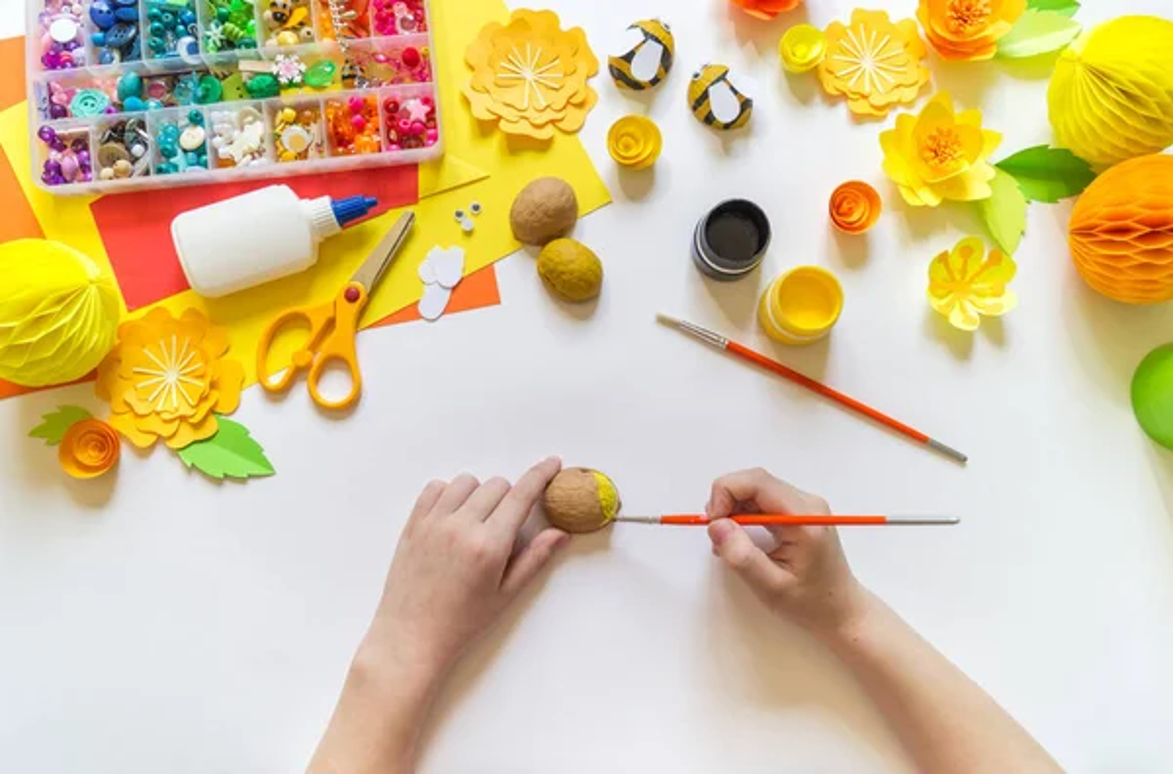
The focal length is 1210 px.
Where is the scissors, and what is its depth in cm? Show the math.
Position in the image: (331, 327)
Edge pixels: (280, 391), (413, 214)
Apparent size = sqrt((413 - 280)^2 + (391 - 214)^2) = 221 px
Physical size ≈ 11.5 cm
Depth = focal length * physical size / apparent size = 1210 * 11.5 / 221 = 63.0 cm
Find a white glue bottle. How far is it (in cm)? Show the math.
Position in the image: (259, 237)
Edge pixels: (180, 258), (376, 204)
Apparent size = sqrt((376 - 180)^2 + (258 - 204)^2) = 203 px
Physical size ≈ 10.3 cm
Depth = focal length * physical size / apparent size = 1210 * 10.3 / 203 = 61.4 cm
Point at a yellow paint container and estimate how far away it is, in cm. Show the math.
Position in the image: (802, 305)
Edge pixels: (765, 329), (837, 280)
Apparent size = sqrt((837 - 765)^2 + (329 - 280)^2) = 87 px
Physical size ≈ 4.5 cm
Depth = focal length * physical size / apparent size = 1210 * 4.5 / 87 = 62.6 cm
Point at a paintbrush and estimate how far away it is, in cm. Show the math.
Position in the image: (790, 518)
Edge pixels: (614, 518), (958, 522)
Apparent size = sqrt((958 - 614)^2 + (522 - 518)^2) = 344 px
Physical size ≈ 16.6 cm
Depth = focal length * physical size / apparent size = 1210 * 16.6 / 344 = 58.4 cm
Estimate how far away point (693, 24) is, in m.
0.661
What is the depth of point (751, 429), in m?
0.626
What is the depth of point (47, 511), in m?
0.617
